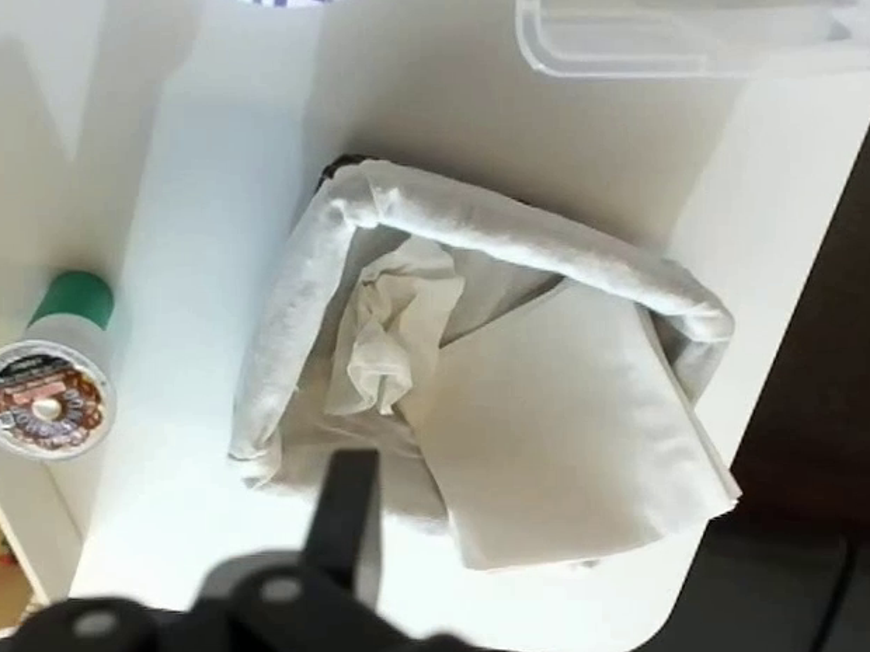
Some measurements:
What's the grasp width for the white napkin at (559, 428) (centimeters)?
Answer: 11.5 centimeters.
